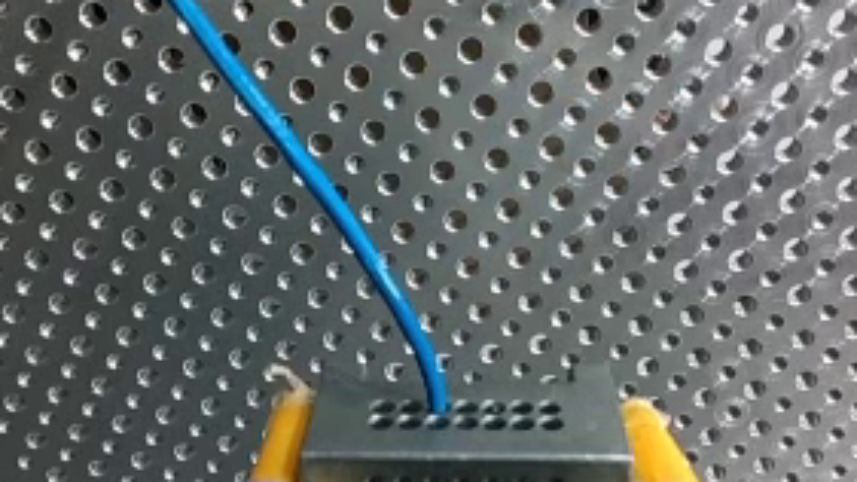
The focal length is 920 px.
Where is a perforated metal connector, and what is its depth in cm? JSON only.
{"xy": [510, 459], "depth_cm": 11.3}
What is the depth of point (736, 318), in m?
0.358
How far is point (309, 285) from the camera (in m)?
0.356
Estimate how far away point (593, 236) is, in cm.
34.3
